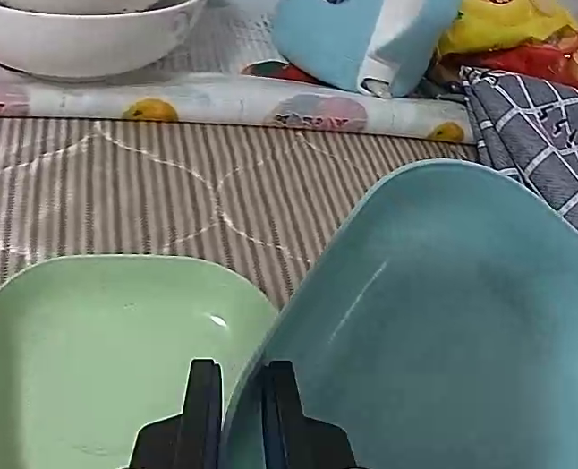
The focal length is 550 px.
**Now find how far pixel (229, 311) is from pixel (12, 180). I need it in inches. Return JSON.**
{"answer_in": 6.3}

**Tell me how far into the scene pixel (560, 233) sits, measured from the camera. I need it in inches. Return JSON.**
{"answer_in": 6.3}

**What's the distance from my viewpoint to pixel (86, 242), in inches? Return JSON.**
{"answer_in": 11.4}

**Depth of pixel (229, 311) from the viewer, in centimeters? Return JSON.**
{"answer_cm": 26.0}

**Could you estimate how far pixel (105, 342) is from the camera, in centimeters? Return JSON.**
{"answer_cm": 24.5}

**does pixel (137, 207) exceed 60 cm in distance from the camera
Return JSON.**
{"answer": false}

